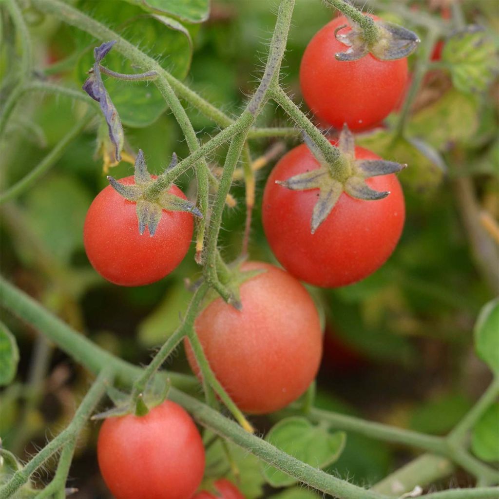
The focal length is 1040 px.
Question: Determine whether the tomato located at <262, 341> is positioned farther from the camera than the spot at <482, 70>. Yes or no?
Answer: No.

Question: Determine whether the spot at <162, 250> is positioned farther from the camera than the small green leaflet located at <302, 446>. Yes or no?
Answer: No.

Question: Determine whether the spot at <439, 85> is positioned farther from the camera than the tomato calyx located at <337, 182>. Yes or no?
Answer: Yes.

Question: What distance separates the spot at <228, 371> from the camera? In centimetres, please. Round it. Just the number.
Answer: 18

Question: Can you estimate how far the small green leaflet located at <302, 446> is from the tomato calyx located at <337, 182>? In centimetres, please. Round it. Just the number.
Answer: 5

